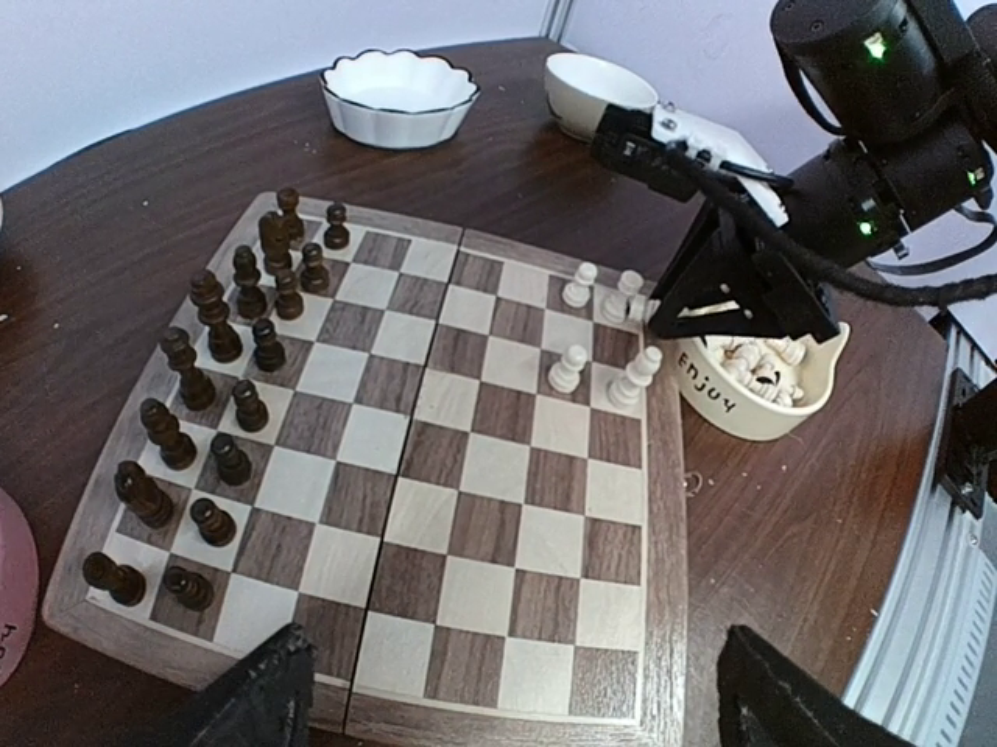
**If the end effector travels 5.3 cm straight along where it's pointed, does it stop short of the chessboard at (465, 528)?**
yes

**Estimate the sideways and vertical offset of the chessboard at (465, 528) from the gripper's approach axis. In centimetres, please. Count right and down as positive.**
-2.3, 6.0

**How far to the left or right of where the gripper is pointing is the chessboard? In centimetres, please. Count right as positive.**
-2.3

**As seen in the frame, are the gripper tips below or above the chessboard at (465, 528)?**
below

